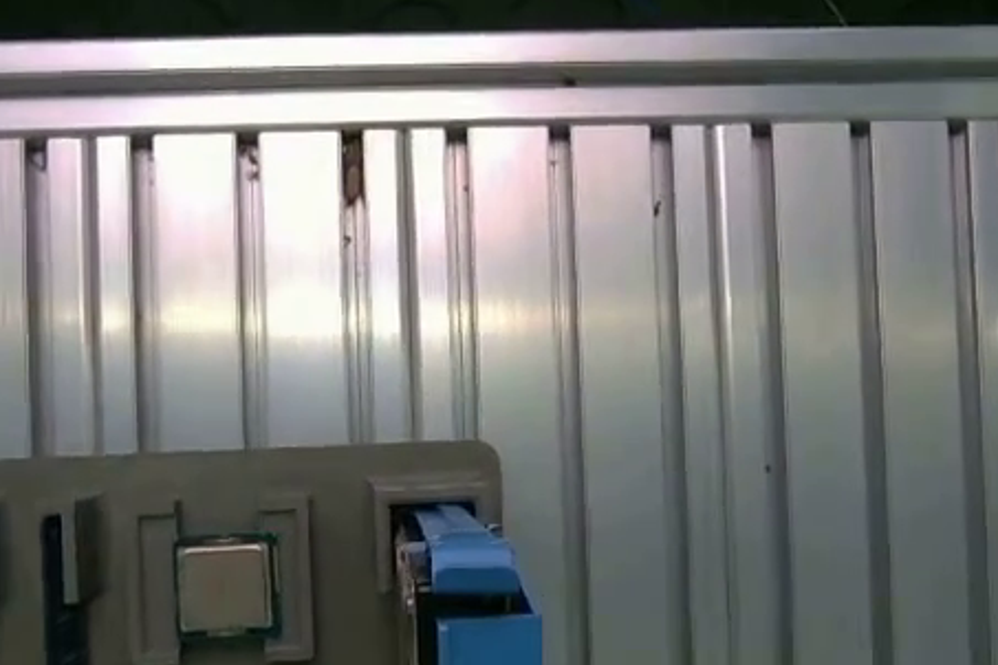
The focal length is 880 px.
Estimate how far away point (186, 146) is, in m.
0.332
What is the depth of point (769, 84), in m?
0.344
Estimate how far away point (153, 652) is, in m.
0.310
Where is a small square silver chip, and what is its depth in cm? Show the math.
Location: (221, 578)
Edges: (177, 587), (272, 587)
Apparent size = 272 - 177 = 95 px
Actual size: about 3.3 cm
Distance from the camera = focal length * actual size / apparent size = 880 * 3.3 / 95 = 30.6 cm
